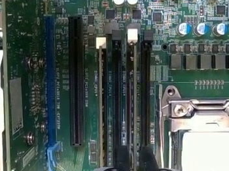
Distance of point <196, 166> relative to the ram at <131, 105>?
Straight line: 6.4 centimeters.

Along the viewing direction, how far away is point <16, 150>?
About 12.5 centimeters.

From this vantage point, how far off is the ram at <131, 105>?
Estimated at 18.4 centimeters.

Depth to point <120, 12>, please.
Somewhere near 18.1 centimeters.

